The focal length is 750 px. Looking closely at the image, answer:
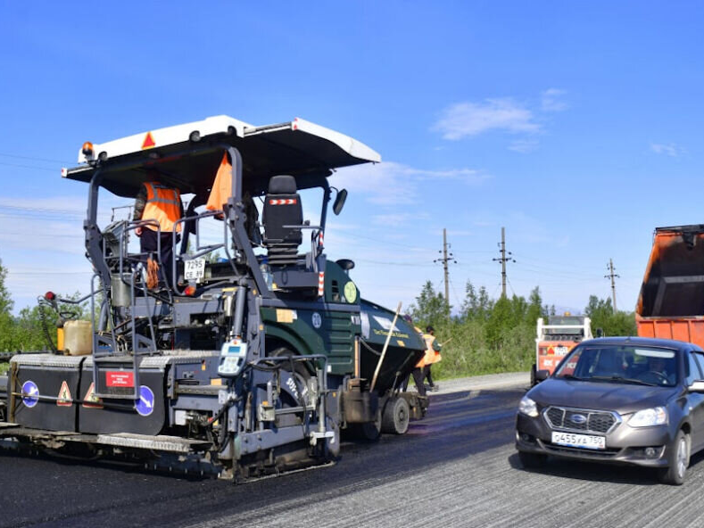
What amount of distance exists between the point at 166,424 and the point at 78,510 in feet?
4.35

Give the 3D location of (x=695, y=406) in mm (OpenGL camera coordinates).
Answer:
(3637, -1507, -7889)

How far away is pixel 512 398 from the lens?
17.0m

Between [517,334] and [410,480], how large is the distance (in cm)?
2883

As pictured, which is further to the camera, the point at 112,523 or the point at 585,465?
the point at 585,465

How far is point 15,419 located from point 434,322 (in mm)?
27465

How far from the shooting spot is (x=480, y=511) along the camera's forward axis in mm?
6099

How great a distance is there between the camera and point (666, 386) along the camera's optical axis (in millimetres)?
7924

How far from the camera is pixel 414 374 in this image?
12.4 meters

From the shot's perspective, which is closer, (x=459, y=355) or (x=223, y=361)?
(x=223, y=361)

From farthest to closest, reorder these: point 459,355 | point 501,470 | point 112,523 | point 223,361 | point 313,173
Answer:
point 459,355 → point 313,173 → point 501,470 → point 223,361 → point 112,523

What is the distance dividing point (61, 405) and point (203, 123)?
328 cm

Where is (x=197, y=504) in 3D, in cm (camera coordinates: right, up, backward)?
(-127, -198, -617)

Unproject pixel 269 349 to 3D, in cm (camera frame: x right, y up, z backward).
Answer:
(-91, -93, -821)

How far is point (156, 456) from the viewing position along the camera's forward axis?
7046mm

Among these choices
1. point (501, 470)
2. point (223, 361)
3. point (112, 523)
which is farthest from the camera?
point (501, 470)

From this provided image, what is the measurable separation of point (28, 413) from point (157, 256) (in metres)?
2.19

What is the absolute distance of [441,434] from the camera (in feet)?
35.4

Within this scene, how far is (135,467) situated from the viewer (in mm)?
7620

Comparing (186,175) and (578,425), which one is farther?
(186,175)

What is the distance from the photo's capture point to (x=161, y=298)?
810 cm

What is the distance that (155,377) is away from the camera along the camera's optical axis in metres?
7.11

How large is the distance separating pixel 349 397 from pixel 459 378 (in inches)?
630
